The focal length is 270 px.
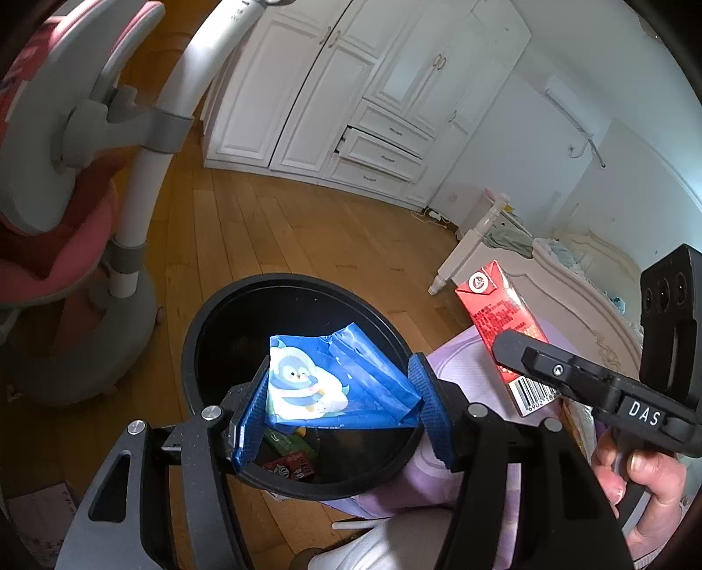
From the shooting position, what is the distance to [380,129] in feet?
5.875

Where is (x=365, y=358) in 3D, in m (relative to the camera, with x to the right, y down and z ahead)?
(0.009, 0.027, 0.108)

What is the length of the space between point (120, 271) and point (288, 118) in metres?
1.475

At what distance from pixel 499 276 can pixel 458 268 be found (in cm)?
131.7

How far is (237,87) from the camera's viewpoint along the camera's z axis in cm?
114.1

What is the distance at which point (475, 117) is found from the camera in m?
2.041

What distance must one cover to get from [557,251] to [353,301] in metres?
1.286

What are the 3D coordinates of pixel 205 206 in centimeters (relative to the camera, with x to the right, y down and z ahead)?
(-67.3, -42.2, 114.5)

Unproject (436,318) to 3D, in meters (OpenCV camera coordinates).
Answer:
(0.479, 0.130, 1.346)

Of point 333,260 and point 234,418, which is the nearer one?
point 234,418

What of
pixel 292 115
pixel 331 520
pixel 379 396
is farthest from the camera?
pixel 292 115

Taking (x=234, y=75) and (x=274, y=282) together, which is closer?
(x=274, y=282)

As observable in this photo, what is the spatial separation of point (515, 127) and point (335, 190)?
6.951 feet

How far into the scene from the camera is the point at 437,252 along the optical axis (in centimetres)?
206.4

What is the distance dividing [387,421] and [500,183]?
10.322ft

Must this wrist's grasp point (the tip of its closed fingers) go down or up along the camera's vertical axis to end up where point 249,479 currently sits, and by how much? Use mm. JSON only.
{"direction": "down", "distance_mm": 109}

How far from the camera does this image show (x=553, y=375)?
0.095m

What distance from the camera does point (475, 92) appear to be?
1.798 metres

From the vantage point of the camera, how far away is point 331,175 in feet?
6.349

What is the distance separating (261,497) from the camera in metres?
0.457

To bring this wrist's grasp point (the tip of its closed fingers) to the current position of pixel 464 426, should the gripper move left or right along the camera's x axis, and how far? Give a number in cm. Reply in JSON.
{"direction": "right", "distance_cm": 3.6}

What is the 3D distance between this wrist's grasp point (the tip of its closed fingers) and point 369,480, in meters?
0.146

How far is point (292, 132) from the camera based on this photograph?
5.050 feet

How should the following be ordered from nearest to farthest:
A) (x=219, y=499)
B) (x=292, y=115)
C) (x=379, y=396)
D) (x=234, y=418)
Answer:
(x=219, y=499) < (x=234, y=418) < (x=379, y=396) < (x=292, y=115)

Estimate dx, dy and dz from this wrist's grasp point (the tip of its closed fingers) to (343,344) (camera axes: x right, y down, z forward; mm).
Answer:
(0, -13, -17)

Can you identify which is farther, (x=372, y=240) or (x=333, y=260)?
(x=372, y=240)

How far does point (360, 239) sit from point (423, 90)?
4.606ft
